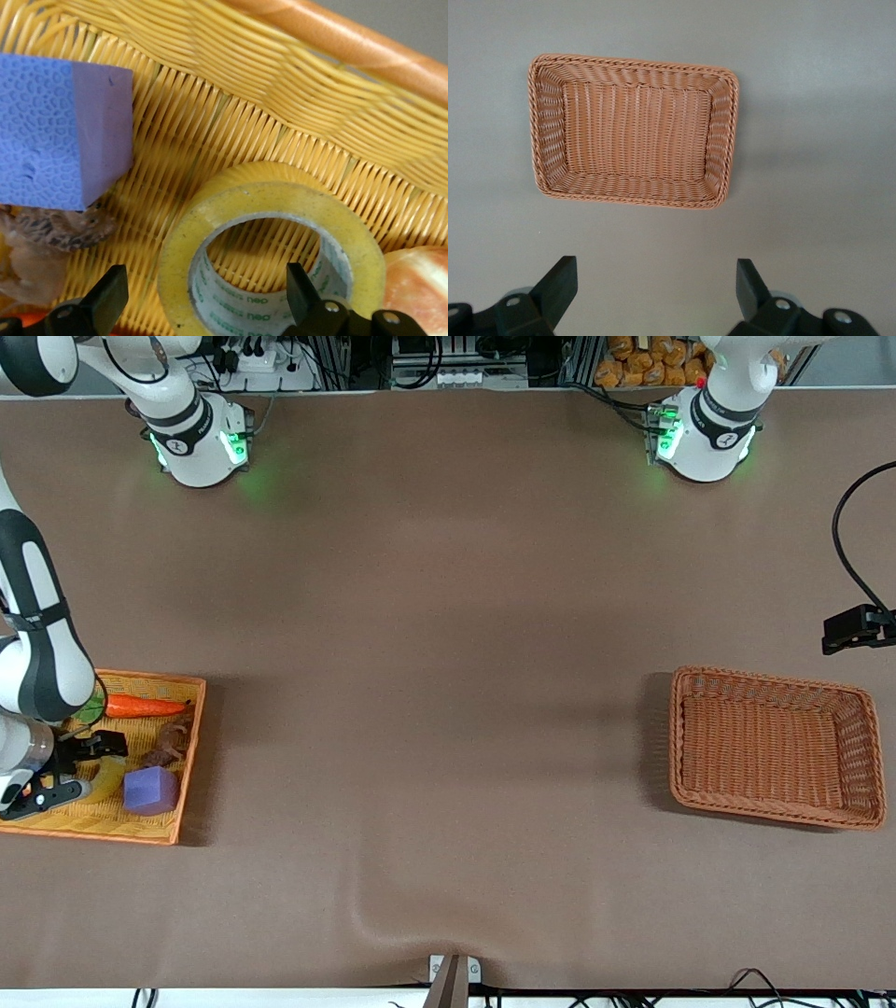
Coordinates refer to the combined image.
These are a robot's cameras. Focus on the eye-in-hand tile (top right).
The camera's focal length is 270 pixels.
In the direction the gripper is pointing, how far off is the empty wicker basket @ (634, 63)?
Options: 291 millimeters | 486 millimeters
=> 291 millimeters
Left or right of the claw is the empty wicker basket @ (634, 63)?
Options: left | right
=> left
